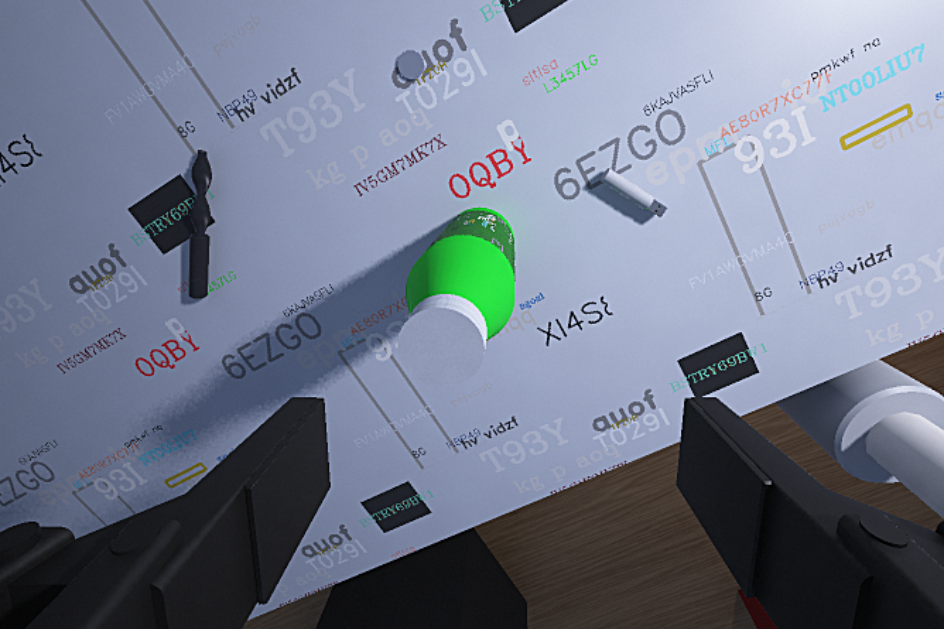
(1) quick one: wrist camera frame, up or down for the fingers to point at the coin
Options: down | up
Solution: up
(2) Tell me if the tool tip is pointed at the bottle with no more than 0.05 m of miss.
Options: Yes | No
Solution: Yes
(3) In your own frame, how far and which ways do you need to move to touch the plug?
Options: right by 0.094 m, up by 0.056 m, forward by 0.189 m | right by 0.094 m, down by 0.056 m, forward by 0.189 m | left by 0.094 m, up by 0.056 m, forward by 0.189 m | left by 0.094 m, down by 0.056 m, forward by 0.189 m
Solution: right by 0.094 m, up by 0.056 m, forward by 0.189 m
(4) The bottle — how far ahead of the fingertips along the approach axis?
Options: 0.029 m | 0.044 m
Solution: 0.044 m
